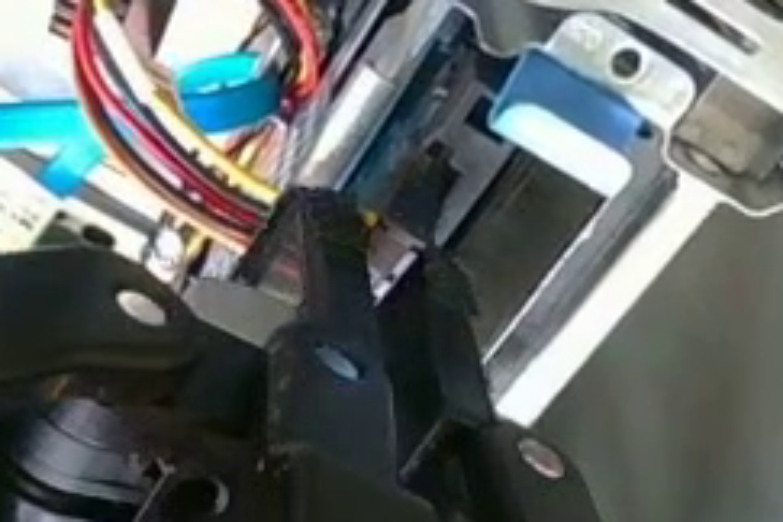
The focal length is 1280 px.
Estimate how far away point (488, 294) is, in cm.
16.3
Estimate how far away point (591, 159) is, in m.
0.142
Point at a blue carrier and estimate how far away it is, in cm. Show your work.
Location: (571, 91)
Edges: (501, 81), (637, 160)
Size in pixels = √((637 − 501)² + (160 − 81)²) = 157 px
Physical size ≈ 1.8 cm
Depth = focal length × physical size ÷ size in pixels = 1280 × 1.8 ÷ 157 = 14.7 cm
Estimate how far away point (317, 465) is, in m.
0.097
